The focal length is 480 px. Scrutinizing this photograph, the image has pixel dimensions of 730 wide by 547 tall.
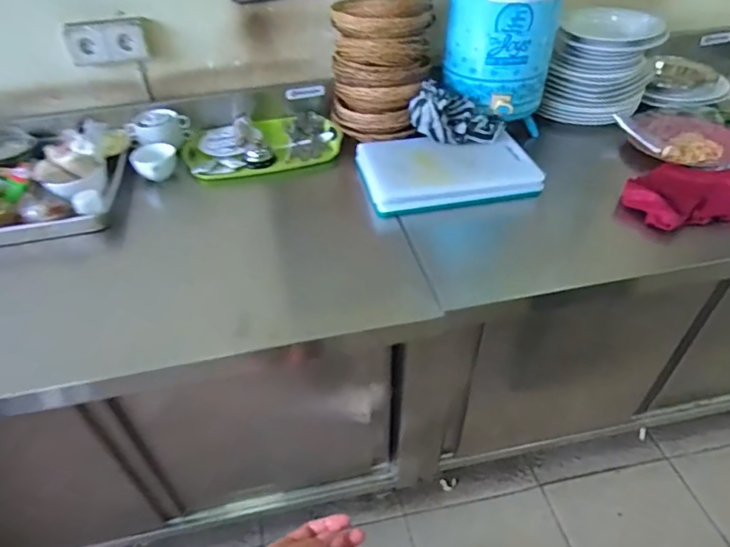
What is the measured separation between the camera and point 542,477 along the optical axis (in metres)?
1.381

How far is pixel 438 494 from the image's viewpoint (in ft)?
4.470

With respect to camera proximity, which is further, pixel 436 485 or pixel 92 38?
pixel 436 485

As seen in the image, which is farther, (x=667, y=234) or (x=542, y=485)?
(x=542, y=485)

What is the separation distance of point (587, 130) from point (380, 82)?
1.670 feet

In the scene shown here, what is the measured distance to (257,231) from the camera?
1.326m

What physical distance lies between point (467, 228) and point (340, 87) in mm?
447

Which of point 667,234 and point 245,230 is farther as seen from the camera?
point 245,230

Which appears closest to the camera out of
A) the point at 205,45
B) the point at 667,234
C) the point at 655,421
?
the point at 667,234

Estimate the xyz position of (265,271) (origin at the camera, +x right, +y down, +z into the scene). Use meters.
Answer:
(-0.299, -0.006, 1.426)

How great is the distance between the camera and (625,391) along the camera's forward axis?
1.238 meters

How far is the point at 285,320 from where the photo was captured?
4.993 feet

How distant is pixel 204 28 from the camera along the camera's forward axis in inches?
56.63

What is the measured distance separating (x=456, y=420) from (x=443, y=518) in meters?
0.403

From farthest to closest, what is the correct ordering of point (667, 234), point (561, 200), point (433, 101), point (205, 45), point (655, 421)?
point (205, 45), point (655, 421), point (561, 200), point (433, 101), point (667, 234)

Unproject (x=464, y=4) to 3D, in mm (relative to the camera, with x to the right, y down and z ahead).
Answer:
(204, -561, 1021)

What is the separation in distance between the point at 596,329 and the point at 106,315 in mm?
1342

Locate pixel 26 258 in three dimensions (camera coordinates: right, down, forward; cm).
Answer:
(-74.5, -3.4, 102.4)

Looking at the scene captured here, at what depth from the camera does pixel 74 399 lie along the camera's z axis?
750 millimetres

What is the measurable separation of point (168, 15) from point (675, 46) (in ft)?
4.670

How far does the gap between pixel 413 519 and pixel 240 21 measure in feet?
4.478

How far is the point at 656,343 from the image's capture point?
1181mm

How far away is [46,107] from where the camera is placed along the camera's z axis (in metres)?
1.137
